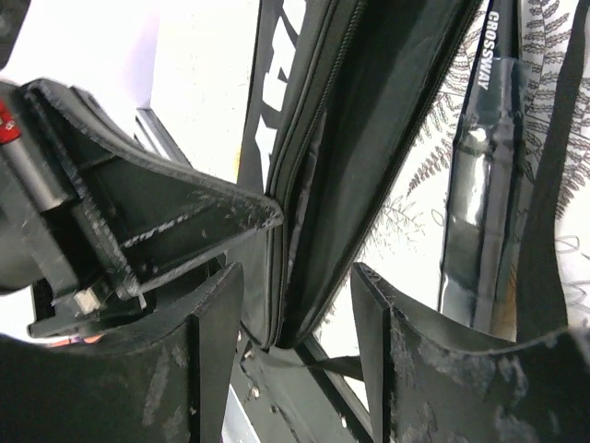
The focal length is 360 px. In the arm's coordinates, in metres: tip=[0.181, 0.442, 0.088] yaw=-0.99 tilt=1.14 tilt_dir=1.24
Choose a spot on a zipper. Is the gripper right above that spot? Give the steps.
Zipper: pixel (396, 163)
Where the gripper would land: (404, 255)
Error right in the picture ~ -0.002 m
Error up in the picture ~ 0.048 m
Picture right, in the arm's axes = (cos(yaw), sin(yaw)) = (cos(-0.99), sin(-0.99)) = (0.549, -0.836)
Picture up, in the arm's axes = (-sin(yaw), cos(yaw)) = (0.836, 0.549)
Move = error right * picture right + error up * picture up = -0.002 * (0.549, -0.836) + 0.048 * (0.836, 0.549) = (0.039, 0.028) m
New position = tip + move = (0.181, 0.442) + (0.039, 0.028) = (0.220, 0.470) m
Distance to move = sqrt(0.039**2 + 0.028**2) = 0.048 m
Lined up (within 0.02 m)? 0.048 >= 0.02, so no
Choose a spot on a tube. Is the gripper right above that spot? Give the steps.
Tube: pixel (489, 143)
Where the gripper would land: (404, 255)
Error right in the picture ~ 0.052 m
Error up in the picture ~ 0.050 m
Picture right, in the arm's axes = (cos(yaw), sin(yaw)) = (cos(-0.99), sin(-0.99)) = (0.549, -0.836)
Picture up, in the arm's axes = (-sin(yaw), cos(yaw)) = (0.836, 0.549)
Move = error right * picture right + error up * picture up = 0.052 * (0.549, -0.836) + 0.050 * (0.836, 0.549) = (0.070, -0.016) m
New position = tip + move = (0.181, 0.442) + (0.070, -0.016) = (0.251, 0.426) m
Distance to move = sqrt(0.070**2 + (-0.016)**2) = 0.072 m
Lined up (within 0.02 m)? 0.072 >= 0.02, so no
